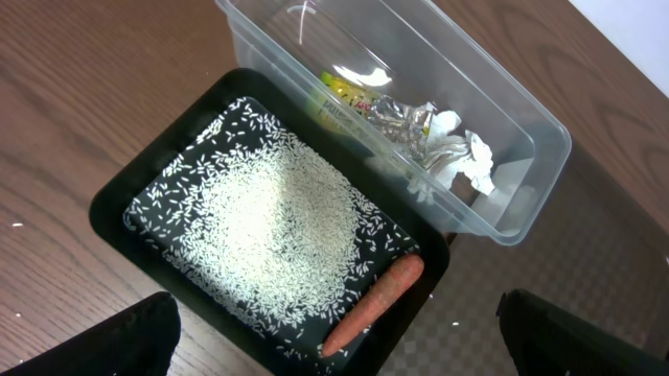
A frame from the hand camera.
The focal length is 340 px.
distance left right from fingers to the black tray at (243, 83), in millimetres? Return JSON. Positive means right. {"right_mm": -89}
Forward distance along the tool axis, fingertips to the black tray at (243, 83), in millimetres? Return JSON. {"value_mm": 261}
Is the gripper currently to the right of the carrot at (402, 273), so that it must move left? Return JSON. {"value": false}
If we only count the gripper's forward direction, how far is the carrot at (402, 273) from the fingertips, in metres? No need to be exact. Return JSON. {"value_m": 0.18}
